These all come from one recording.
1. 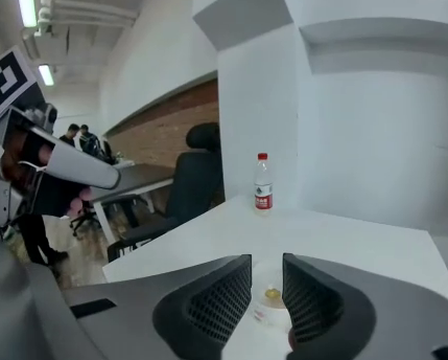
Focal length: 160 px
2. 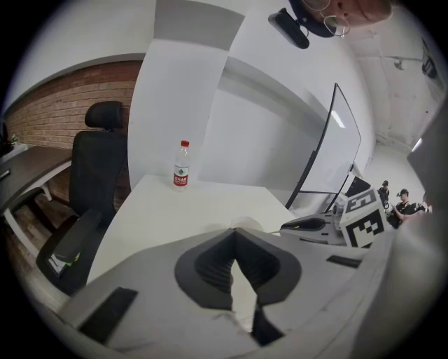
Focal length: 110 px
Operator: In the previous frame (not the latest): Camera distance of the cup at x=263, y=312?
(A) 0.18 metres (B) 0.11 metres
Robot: A
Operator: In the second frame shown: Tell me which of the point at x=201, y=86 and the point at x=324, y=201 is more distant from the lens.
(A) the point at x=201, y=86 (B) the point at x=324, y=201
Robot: B
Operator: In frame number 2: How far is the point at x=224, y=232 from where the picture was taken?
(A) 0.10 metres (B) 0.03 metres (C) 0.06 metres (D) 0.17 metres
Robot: A
